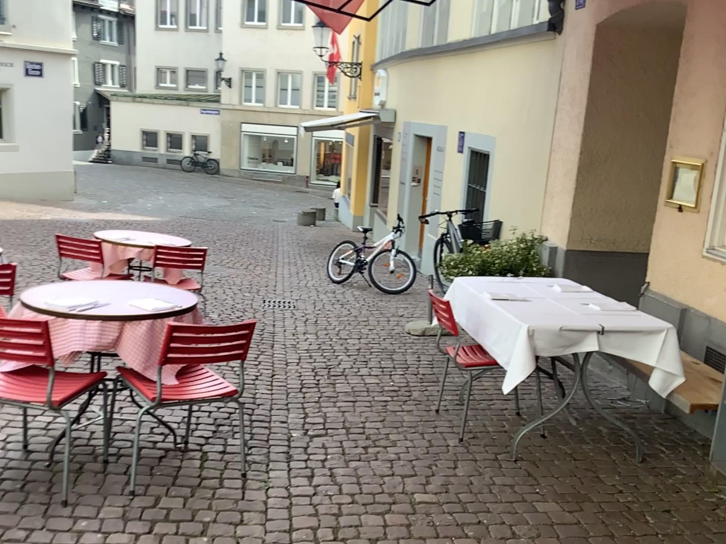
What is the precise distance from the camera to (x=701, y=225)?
4.56 metres

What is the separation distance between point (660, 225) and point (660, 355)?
1.27 m

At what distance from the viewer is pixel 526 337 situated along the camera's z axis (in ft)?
12.5

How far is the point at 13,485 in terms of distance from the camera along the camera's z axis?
3.34 meters

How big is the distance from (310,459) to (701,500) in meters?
1.82

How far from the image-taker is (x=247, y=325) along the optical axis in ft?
11.4

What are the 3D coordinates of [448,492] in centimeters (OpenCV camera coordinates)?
(39, 101, 360)

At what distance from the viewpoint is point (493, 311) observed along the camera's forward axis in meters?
4.14

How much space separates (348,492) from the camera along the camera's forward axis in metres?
3.53

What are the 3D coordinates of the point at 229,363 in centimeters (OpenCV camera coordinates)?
(-57, 39, 334)

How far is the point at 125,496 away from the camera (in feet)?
11.0

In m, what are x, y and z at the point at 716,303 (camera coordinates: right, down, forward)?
(1.93, 0.17, 4.38)

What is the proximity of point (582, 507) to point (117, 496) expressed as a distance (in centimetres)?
204

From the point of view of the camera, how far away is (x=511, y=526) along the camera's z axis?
3.29m

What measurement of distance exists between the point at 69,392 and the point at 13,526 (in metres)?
0.55

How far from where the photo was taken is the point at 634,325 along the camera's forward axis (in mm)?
3833
